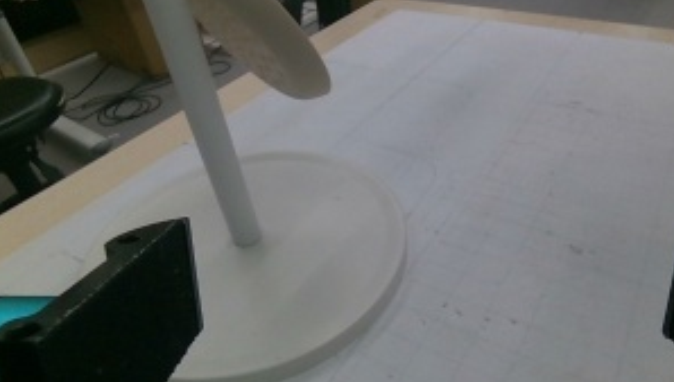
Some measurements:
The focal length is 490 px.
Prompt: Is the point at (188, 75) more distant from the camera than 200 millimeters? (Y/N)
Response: Y

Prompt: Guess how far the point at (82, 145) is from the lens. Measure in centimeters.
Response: It's 184.4 centimeters away.

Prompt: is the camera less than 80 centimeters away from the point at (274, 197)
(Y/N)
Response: Y

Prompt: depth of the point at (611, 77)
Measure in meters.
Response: Around 0.482 meters.

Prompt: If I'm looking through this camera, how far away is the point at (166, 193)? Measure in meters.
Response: It's about 0.385 meters away.

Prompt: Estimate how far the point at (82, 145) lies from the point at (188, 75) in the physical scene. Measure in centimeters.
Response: My estimate is 179.5 centimeters.

